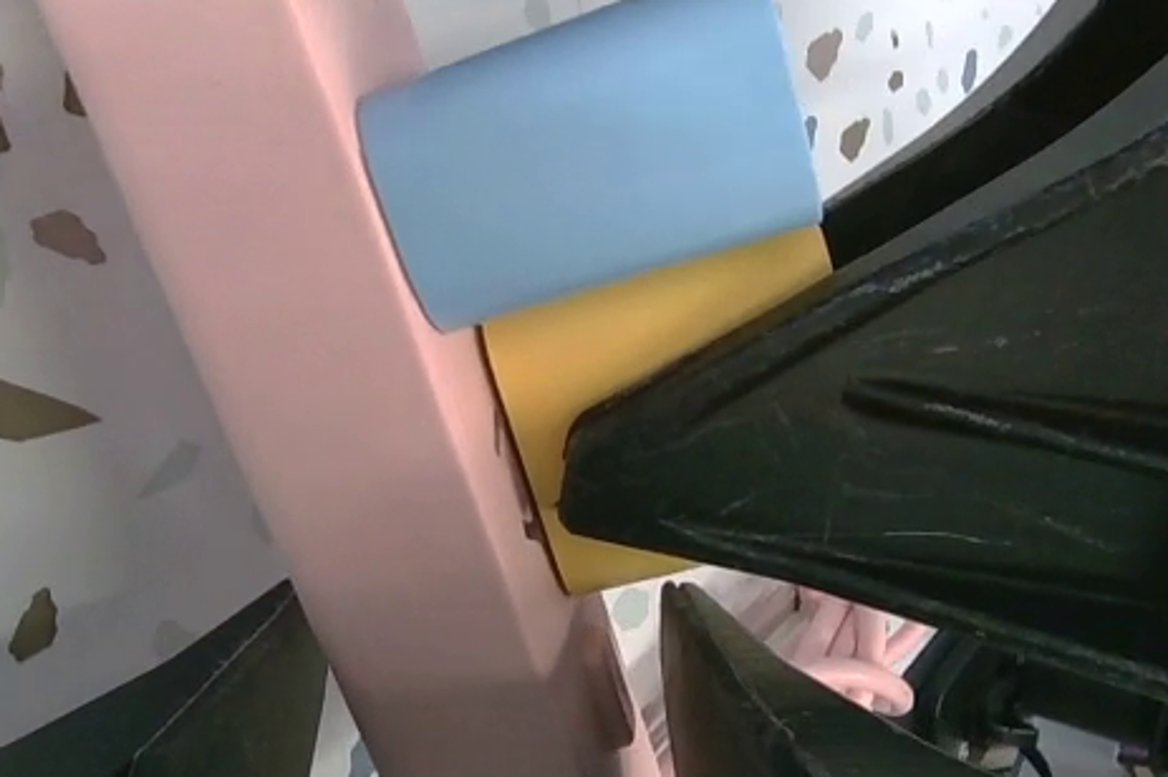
Input: Is the blue cube adapter @ [626, 140] too wide relative to a 0.012m gripper opening? Write 1 for yes and 0 for no.
Output: 1
Input: The blue cube adapter @ [626, 140] stays where it is. Does the pink socket strip @ [223, 18] need to be moved left or right to reach it?
Output: right
